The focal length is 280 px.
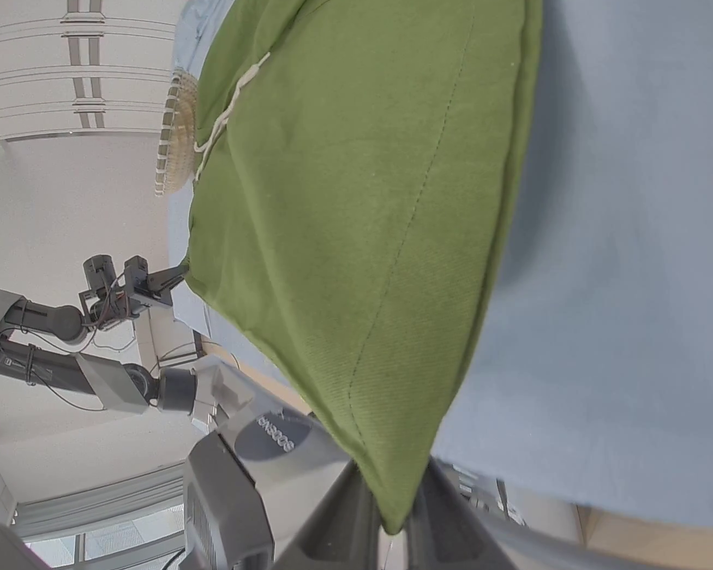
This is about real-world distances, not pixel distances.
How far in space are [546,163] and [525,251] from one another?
0.109 ft

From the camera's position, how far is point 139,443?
2371mm

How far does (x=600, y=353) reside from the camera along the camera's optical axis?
0.244 ft

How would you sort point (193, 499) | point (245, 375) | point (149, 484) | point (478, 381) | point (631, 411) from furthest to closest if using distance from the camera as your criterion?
point (149, 484), point (245, 375), point (193, 499), point (478, 381), point (631, 411)

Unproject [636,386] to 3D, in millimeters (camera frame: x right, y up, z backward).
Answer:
(93, -32, -64)

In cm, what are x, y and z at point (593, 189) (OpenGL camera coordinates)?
(7.8, 3.4, -7.3)

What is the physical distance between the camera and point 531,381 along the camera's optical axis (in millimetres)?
94

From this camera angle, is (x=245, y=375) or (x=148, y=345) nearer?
(x=245, y=375)

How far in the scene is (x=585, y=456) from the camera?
0.076 m

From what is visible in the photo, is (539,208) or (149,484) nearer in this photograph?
(539,208)

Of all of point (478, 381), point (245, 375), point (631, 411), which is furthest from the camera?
point (245, 375)

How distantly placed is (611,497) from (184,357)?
147.25 inches

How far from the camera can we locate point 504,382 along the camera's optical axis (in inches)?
4.06

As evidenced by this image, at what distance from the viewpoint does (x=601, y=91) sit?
0.065m

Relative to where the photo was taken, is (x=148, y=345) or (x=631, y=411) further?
(x=148, y=345)

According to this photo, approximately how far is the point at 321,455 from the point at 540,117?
0.813 feet

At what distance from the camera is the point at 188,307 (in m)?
0.707

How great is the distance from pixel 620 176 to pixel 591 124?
0.021m

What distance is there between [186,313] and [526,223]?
0.873 metres

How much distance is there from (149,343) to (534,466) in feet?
11.393

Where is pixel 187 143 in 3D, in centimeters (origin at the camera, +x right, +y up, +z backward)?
(-31.3, 26.3, -45.7)

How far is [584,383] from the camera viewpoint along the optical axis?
0.078 m

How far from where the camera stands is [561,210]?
0.083 metres
